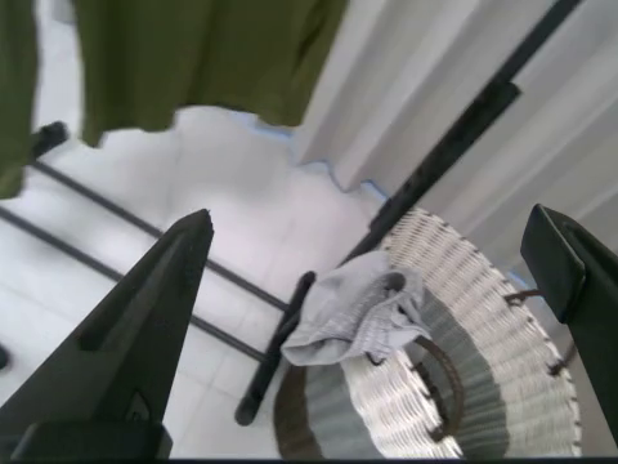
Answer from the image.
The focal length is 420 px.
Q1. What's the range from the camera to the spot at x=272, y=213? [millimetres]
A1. Around 1173 mm.

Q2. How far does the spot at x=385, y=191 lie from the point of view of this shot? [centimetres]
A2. Roughly 137.7 cm from the viewpoint.

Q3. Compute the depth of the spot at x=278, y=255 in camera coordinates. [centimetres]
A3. Roughly 109.5 cm from the viewpoint.

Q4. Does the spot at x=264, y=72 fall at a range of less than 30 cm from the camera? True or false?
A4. false

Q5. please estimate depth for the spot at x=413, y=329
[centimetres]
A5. The camera is 49.7 cm from the spot at x=413, y=329.

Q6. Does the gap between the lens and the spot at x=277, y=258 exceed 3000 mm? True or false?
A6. false

